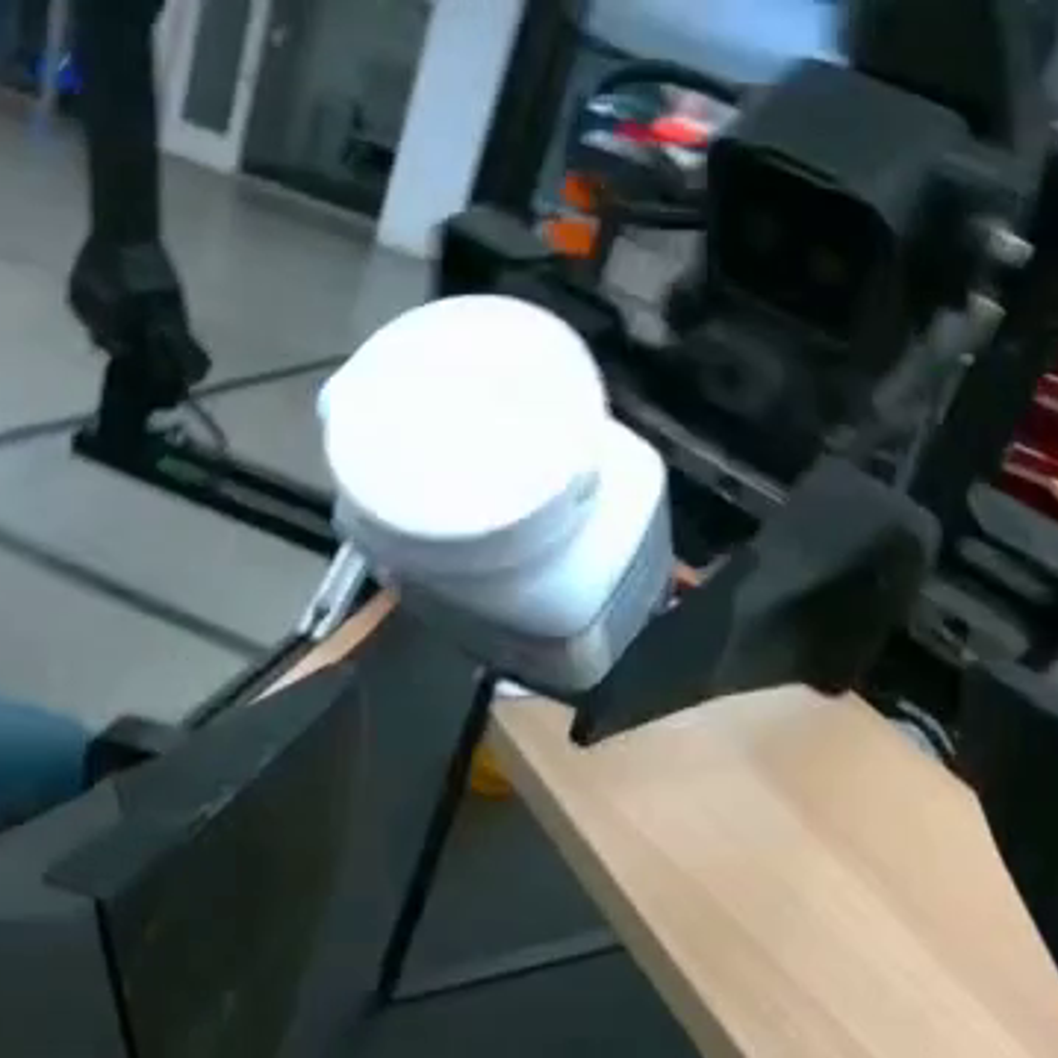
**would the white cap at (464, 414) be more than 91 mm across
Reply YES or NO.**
NO

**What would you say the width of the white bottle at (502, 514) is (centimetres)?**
That'd be about 3.9 cm.

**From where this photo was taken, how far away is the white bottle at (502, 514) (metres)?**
0.125 m or so.

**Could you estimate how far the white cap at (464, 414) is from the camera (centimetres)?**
Maybe 13.2 cm.

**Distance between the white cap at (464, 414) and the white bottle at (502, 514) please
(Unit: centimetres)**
Roughly 1.7 cm in a straight line.

